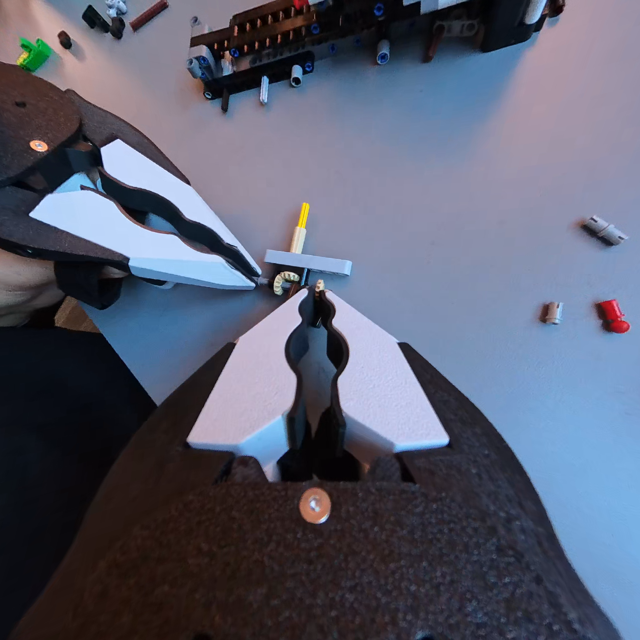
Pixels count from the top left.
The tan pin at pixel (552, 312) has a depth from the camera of 123mm.
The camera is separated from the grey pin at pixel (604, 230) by 119mm.
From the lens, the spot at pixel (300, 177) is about 176mm away.
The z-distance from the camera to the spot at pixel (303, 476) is 157mm.
